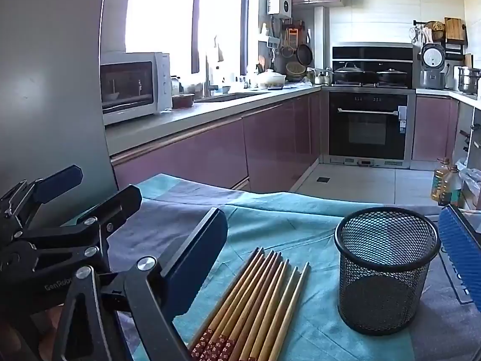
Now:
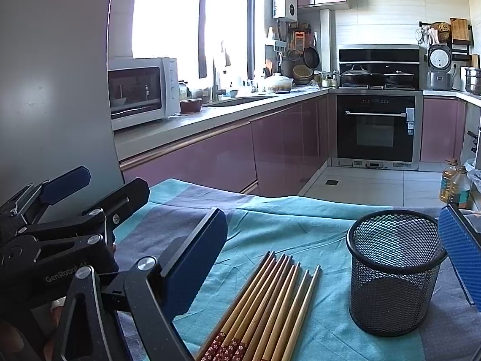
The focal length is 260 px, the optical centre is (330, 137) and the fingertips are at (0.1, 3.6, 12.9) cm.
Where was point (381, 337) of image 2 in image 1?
[370, 336]
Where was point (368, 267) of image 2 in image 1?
[356, 265]
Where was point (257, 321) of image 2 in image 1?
[245, 318]
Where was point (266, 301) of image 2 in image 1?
[254, 298]
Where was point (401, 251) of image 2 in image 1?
[390, 248]
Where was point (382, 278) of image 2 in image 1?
[370, 275]
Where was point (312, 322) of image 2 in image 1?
[300, 319]
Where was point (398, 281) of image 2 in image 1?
[388, 279]
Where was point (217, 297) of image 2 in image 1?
[206, 293]
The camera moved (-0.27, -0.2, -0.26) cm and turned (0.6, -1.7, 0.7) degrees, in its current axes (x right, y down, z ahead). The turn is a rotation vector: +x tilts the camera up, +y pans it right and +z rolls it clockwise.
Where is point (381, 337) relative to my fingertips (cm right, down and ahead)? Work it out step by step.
In image 1: (370, 336)
Lens distortion: too large to triangulate
Estimated depth: about 18.8 cm
Right of the camera: about 4.8 cm
Down from the camera: about 18.9 cm
Offset = (right, down, depth) - fingertips = (4.8, 18.9, 18.8) - (0.1, 3.6, 12.9) = (4.7, 15.3, 5.9) cm
Is that point where the fingertips would close? no
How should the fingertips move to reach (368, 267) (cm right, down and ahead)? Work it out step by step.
In image 1: (356, 265)
Lens distortion: too large to triangulate
Estimated depth: about 17.7 cm
Right of the camera: about 2.9 cm
Down from the camera: about 9.8 cm
Offset = (right, down, depth) - fingertips = (2.9, 9.8, 17.7) - (0.1, 3.6, 12.9) = (2.8, 6.2, 4.8) cm
Is that point where the fingertips would close? no
